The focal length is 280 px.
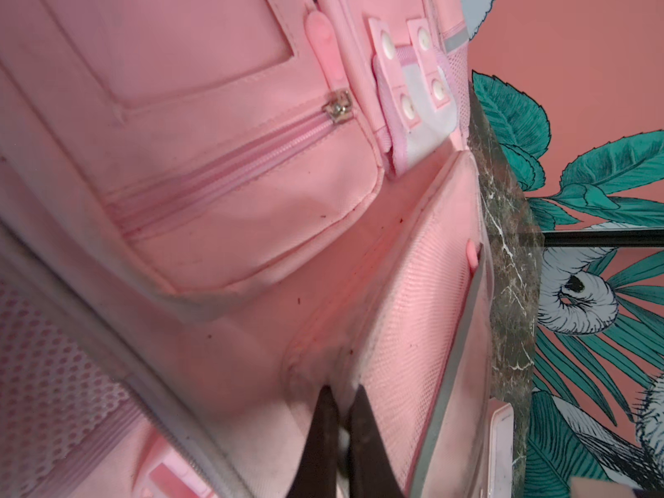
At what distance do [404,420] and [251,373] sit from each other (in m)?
0.08

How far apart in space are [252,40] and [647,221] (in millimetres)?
886

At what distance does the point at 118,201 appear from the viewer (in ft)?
0.25

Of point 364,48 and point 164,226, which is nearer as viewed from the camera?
point 164,226

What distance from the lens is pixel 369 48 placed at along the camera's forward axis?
14.4cm

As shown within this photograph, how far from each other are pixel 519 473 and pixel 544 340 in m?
0.29

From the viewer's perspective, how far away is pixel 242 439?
0.10 m

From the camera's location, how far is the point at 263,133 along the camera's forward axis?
0.328 ft

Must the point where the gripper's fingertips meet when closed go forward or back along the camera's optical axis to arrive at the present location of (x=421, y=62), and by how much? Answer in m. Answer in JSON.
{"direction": "forward", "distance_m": 0.092}

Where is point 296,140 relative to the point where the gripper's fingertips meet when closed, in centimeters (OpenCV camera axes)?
(-1.7, -8.8, 1.3)

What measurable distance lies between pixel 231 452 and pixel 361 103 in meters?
0.15

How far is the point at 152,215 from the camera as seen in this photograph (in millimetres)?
81

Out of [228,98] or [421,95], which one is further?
[421,95]

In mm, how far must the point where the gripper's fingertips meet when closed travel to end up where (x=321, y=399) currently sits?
12

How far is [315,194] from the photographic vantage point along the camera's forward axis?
11.6 centimetres

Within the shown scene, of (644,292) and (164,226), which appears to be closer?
(164,226)

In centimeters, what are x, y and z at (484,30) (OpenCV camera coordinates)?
(21.0, -28.1, 36.7)

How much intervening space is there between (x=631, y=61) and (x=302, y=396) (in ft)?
1.81

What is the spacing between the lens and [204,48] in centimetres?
8.8

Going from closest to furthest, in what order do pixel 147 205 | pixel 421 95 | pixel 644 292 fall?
pixel 147 205, pixel 421 95, pixel 644 292

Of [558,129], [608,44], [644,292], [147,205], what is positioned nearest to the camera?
[147,205]

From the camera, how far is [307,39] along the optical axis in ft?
0.37

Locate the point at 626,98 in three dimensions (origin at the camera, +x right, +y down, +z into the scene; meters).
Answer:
(0.436, -0.208, 0.390)

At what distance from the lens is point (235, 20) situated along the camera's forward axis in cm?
9.5

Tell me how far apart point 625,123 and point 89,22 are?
0.65 m

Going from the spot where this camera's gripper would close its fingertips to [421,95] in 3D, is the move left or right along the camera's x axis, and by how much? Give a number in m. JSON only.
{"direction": "right", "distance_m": 0.058}

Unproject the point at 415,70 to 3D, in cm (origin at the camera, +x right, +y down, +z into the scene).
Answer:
(5.5, -11.0, 17.9)
